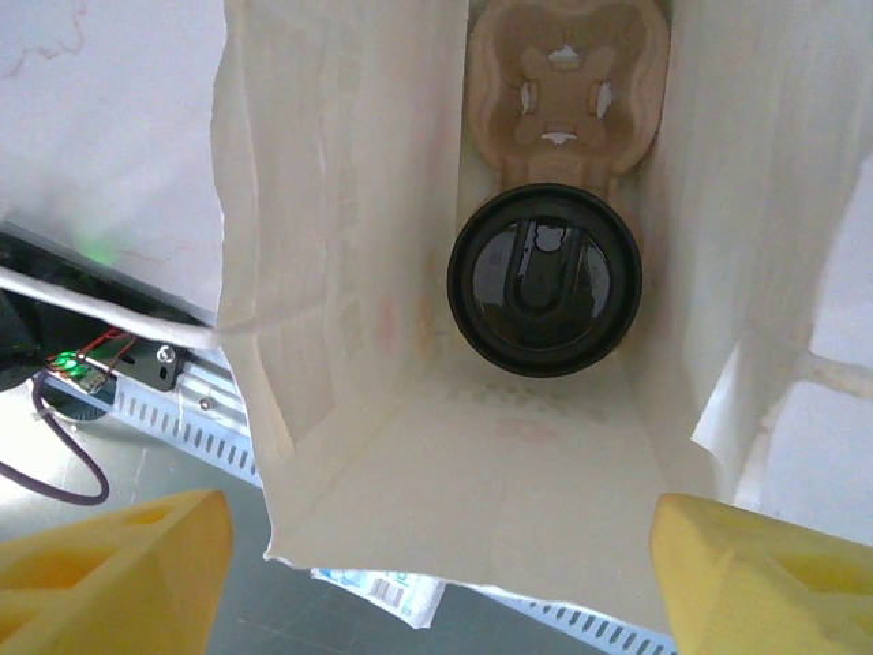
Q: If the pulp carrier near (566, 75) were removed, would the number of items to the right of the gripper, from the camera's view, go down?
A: Yes
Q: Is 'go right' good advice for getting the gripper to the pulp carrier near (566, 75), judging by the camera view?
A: Yes
